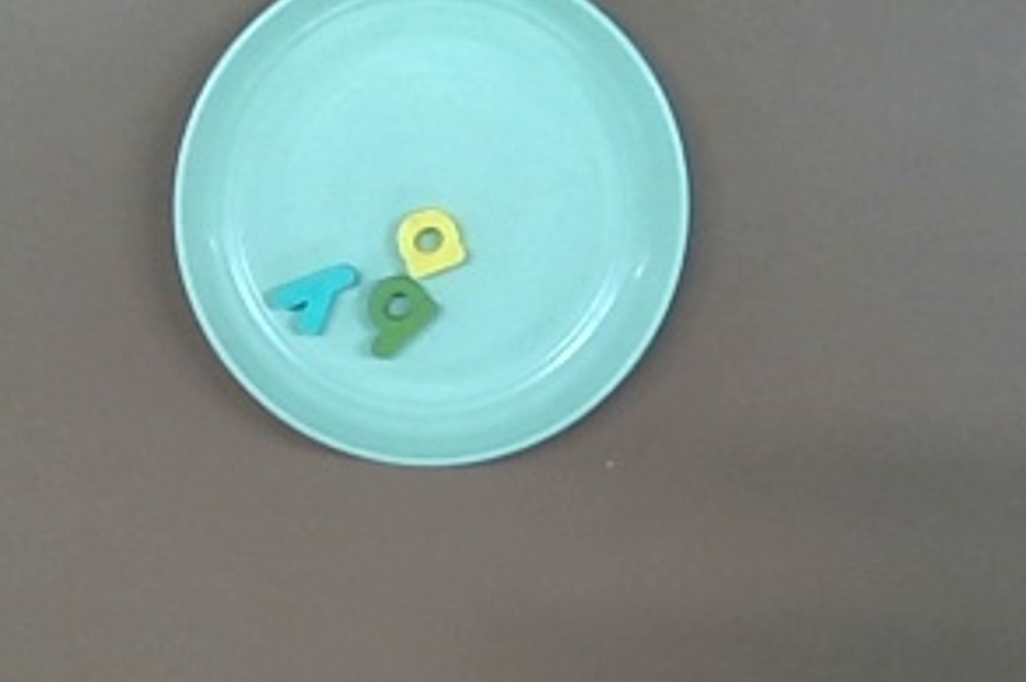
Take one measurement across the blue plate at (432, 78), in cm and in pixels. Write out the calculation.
Physical size ≈ 19.7 cm
Opposite edges: (176, 208), (688, 208)
Size in pixels = 688 − 176 = 512 px
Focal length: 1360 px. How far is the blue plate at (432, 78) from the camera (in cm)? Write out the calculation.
Depth = focal length × physical size / size in pixels = 1360 × 19.7 / 512 = 52.3 cm
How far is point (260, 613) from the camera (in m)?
0.587
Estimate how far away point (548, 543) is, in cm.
57.8
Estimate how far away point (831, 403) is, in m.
0.563
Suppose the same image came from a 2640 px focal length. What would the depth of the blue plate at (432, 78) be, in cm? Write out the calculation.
Depth = focal length × physical size / size in pixels = 2640 × 19.7 / 512 = 101.6 cm
